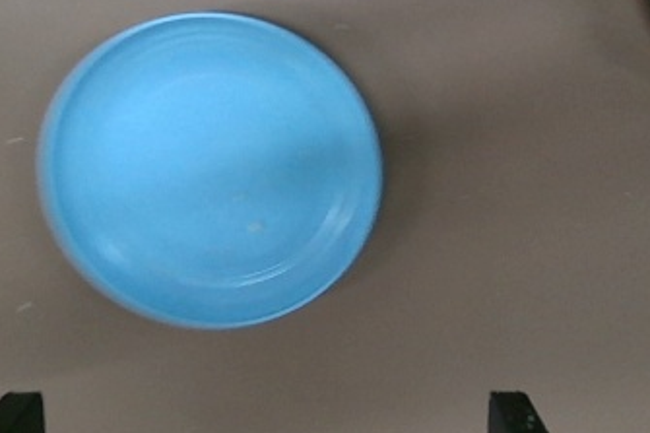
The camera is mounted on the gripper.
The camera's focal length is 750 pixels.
Prompt: Suppose the blue plate seen at (214, 167) and a cup placed at the exact middle of the image trade positions. Which way does the blue plate seen at (214, 167) travel, left or right?
1) left
2) right
Response: 2

Prompt: If you read the photo like a line of Hebrew text, does the blue plate seen at (214, 167) come after or before the middle?
1) before
2) after
Response: 2

